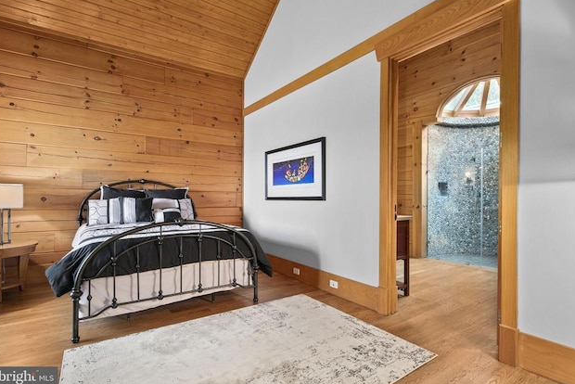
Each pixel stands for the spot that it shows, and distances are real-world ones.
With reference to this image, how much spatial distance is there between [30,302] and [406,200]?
5.27m

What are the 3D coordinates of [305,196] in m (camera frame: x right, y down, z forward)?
(0.22, 0.05, 3.69)

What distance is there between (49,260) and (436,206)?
5767mm

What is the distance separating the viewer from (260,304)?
115 inches

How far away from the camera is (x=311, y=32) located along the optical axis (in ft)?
12.1

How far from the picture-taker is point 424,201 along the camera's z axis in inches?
207

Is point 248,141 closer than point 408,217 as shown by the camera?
No

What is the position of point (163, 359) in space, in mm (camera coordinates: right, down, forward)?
(-786, 1064, 1967)

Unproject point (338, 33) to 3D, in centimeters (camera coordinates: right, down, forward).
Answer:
(55, -170, 328)

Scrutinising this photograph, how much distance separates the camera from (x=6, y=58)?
3.62m

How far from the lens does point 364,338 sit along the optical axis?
224cm

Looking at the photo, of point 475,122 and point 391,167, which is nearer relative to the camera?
point 391,167

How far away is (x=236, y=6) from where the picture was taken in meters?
4.29

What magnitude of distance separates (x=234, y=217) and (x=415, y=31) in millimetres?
3750

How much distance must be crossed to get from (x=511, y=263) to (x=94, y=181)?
15.1 feet

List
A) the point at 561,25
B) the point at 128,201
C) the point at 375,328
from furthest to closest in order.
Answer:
the point at 128,201 → the point at 375,328 → the point at 561,25

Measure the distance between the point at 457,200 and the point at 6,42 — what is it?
6.70 m

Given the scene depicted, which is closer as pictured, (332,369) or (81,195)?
(332,369)

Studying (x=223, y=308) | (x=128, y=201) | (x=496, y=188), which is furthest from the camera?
(x=496, y=188)

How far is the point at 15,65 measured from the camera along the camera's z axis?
3.66 m

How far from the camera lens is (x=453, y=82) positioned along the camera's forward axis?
15.4ft

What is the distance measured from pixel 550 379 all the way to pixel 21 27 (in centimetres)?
587

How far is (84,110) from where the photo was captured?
406 centimetres
